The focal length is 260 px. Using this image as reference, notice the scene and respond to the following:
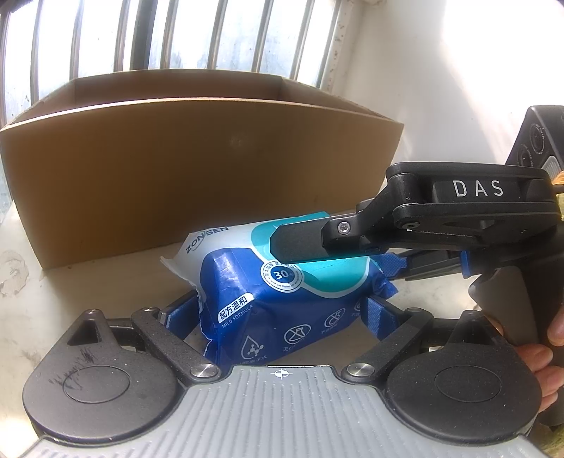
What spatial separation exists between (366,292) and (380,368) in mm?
64

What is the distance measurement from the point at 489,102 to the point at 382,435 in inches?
24.85

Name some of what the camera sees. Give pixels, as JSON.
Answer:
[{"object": "box stand metal window bars", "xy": [169, 35]}, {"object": "open brown cardboard box", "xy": [197, 169]}]

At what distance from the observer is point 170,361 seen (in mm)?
65

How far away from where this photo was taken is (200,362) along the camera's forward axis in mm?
66

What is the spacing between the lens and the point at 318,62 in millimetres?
711

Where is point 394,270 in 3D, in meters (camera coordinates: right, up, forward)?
(0.063, -0.022, 0.139)

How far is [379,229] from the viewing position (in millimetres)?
80

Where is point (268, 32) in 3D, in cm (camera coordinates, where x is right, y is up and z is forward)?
(-3.9, 50.8, 52.9)

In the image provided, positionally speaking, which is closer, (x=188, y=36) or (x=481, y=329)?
(x=481, y=329)

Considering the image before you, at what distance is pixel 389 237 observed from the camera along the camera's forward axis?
3.20 inches

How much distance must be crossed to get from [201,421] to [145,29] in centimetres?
72.0

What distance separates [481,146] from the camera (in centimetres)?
43.2

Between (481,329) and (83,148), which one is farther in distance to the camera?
(83,148)

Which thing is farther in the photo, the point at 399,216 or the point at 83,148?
the point at 83,148

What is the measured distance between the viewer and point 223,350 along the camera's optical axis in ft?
0.331

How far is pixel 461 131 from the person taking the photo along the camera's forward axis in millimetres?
468

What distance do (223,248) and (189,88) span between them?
329mm
